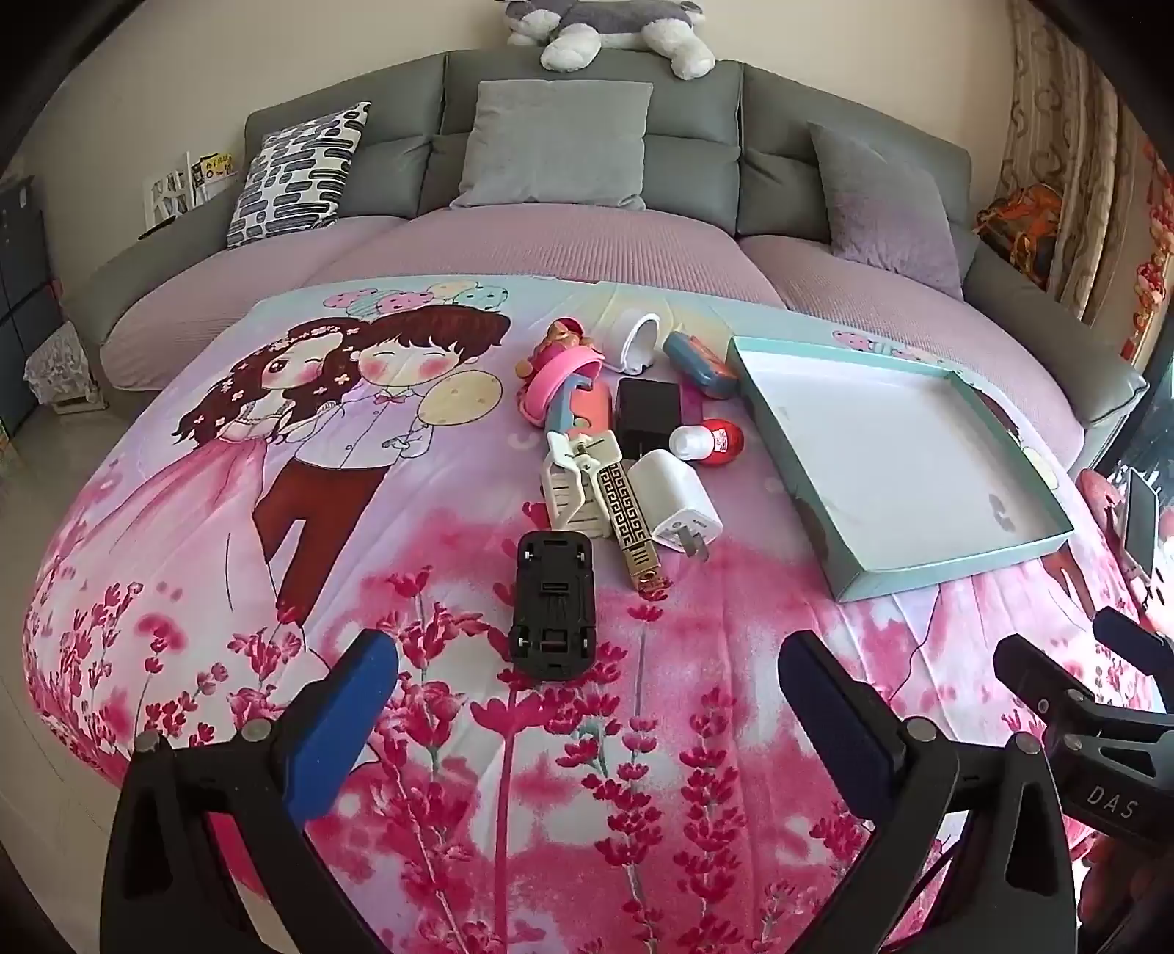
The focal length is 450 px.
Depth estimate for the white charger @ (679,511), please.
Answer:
Around 21.1 cm.
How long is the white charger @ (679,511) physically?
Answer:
Somewhere around 5.7 cm.
